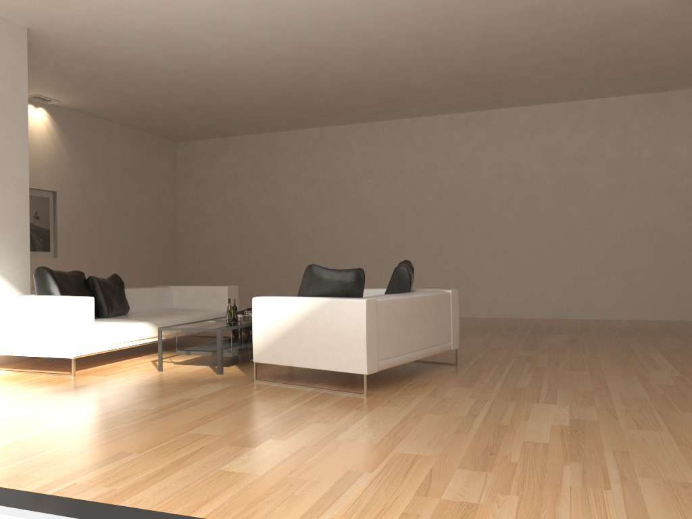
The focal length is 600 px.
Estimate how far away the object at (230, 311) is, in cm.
623.2
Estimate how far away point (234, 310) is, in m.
6.310
